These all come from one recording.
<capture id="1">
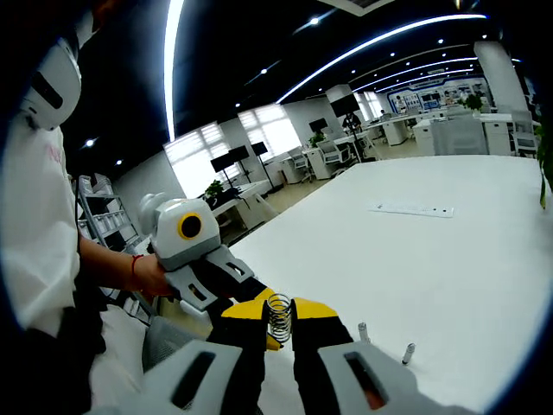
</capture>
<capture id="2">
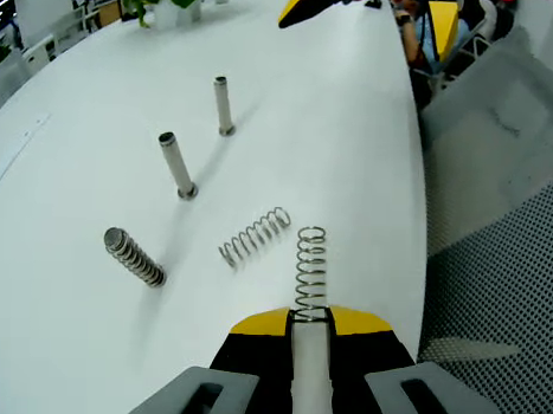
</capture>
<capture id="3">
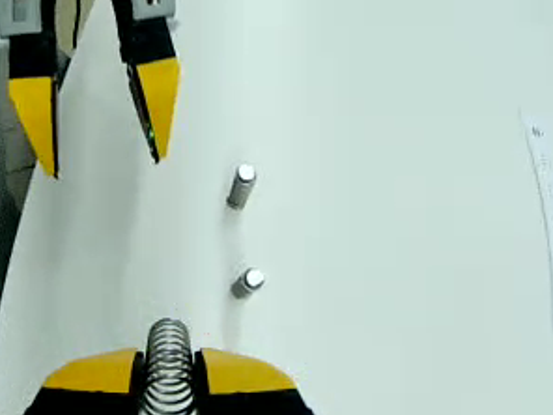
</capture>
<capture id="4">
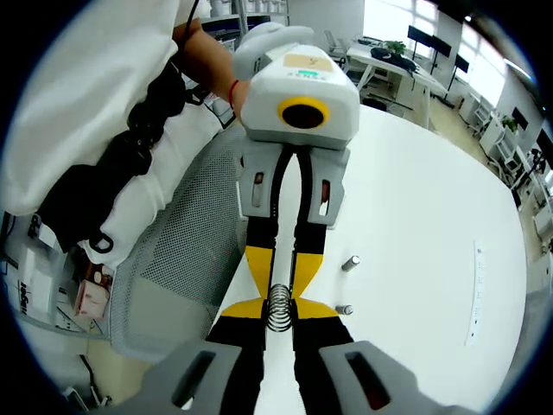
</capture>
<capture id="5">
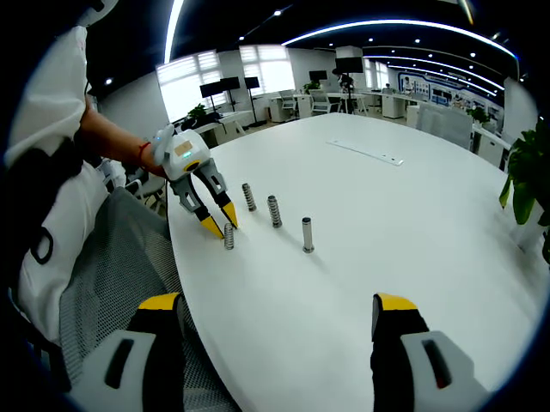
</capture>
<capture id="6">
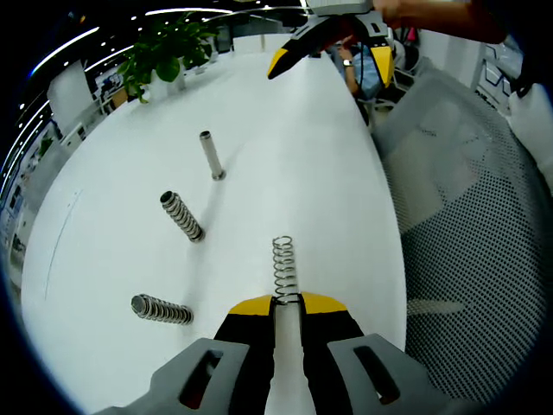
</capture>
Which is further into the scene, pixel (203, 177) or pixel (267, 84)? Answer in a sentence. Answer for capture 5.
Seen from the camera, of pixel (203, 177) and pixel (267, 84) the further one is pixel (267, 84).

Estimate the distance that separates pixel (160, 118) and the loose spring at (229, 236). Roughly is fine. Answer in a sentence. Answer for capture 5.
Measured point to point, pixel (160, 118) and the loose spring at (229, 236) are 15 ft apart.

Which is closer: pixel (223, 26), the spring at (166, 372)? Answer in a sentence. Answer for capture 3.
Of pixel (223, 26) and the spring at (166, 372), nearest the camera position is the spring at (166, 372).

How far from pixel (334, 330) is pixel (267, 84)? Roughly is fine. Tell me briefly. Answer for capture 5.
Pixel (267, 84) and pixel (334, 330) are 18 ft apart.

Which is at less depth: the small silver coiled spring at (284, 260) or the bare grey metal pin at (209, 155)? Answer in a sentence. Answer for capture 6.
The nearer to the camera, of the small silver coiled spring at (284, 260) and the bare grey metal pin at (209, 155), is the small silver coiled spring.

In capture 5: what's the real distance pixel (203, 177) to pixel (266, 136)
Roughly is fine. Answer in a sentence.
The segment joining pixel (203, 177) and pixel (266, 136) has a length of 2 ft.

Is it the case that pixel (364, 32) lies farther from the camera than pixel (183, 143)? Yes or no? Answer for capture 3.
Yes.

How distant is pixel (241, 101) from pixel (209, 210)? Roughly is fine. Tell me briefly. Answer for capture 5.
Between pixel (209, 210) and pixel (241, 101), the distance is 16 ft.

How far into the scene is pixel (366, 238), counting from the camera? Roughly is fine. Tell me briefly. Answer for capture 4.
From the lens, pixel (366, 238) is about 1 ft away.

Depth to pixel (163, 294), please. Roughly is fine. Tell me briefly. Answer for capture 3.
In camera coordinates, pixel (163, 294) has a depth of 1 ft.

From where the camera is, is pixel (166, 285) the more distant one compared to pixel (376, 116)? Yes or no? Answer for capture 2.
No.

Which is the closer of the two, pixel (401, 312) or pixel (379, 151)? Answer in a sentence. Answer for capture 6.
When pixel (401, 312) and pixel (379, 151) are compared by distance to the camera, the closer is pixel (401, 312).

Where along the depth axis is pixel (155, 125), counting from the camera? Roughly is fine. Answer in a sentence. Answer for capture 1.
Seen from the camera, pixel (155, 125) lies at a depth of 10 ft.

